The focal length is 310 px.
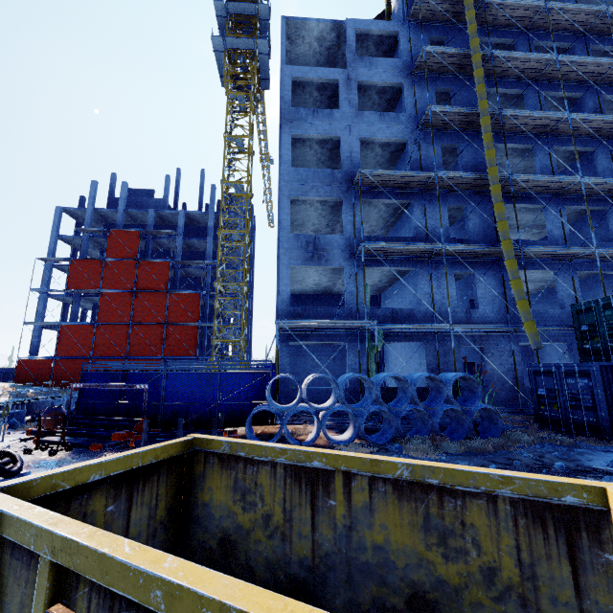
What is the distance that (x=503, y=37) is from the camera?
66.4 feet

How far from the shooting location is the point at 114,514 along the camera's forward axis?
2.63 metres

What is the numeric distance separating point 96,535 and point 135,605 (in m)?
0.33

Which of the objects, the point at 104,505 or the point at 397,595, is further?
the point at 104,505

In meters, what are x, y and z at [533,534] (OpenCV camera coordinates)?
(1.46, 1.48, 1.98)

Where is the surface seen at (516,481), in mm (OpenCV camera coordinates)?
(1416, 1177, 2064)

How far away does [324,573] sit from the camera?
8.20ft

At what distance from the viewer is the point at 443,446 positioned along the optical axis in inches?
363

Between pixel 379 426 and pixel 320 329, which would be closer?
pixel 379 426

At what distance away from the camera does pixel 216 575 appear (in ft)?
3.54

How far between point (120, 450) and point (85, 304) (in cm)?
4250

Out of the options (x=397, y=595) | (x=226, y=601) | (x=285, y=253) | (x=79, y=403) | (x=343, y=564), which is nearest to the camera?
(x=226, y=601)

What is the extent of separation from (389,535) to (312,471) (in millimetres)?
740

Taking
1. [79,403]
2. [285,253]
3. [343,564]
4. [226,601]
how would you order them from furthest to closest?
1. [285,253]
2. [79,403]
3. [343,564]
4. [226,601]

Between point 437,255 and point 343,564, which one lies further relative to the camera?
point 437,255

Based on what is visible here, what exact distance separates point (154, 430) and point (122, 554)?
1051 centimetres

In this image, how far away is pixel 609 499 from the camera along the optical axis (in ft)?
6.06

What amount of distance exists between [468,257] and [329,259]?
7.56 meters

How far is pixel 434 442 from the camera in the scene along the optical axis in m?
9.51

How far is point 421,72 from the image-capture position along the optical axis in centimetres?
1891

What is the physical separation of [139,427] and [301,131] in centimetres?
1691

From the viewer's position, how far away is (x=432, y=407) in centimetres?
1046

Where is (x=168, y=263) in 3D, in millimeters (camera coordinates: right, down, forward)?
(-17230, -5306, 38156)
